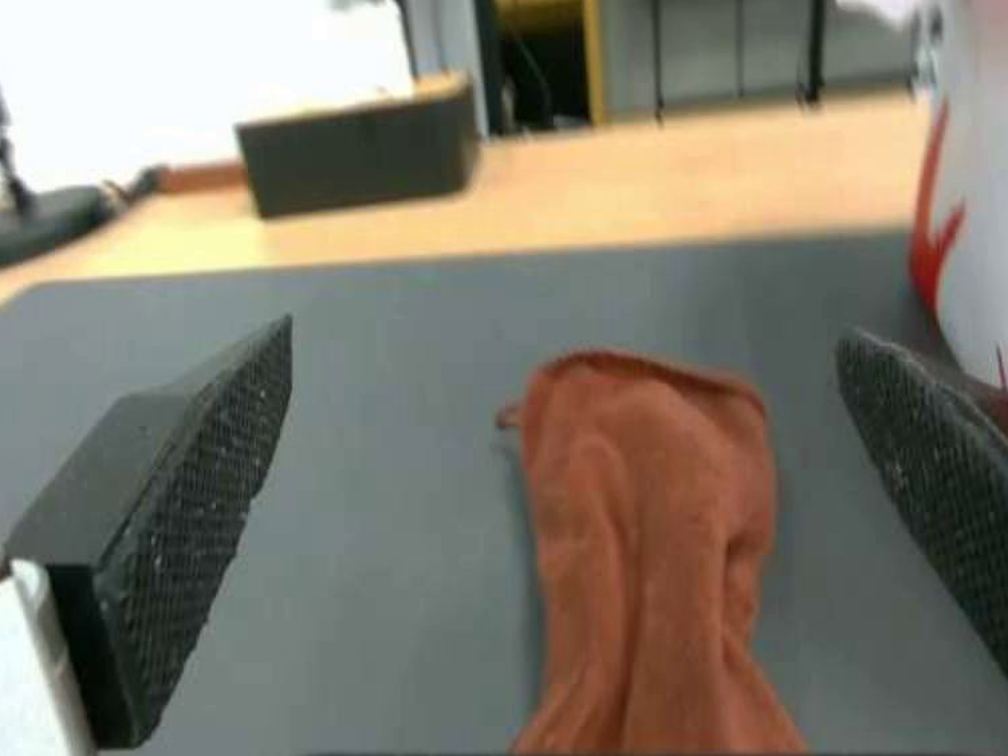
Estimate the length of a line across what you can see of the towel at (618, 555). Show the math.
Actual size ≈ 8.9 cm
Opposite edges: (536, 559), (770, 548)
Size in the image = sqrt((770 - 536)^2 + (559 - 548)^2) = 234 px
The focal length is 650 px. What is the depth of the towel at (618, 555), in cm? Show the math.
Distance = focal length * actual size / size in the image = 650 * 8.9 / 234 = 24.7 cm
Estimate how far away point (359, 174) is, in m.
0.645
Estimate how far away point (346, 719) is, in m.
0.241
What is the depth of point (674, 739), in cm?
18.7
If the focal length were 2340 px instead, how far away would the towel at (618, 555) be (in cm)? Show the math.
Distance = focal length * actual size / size in the image = 2340 * 8.9 / 234 = 89.0 cm
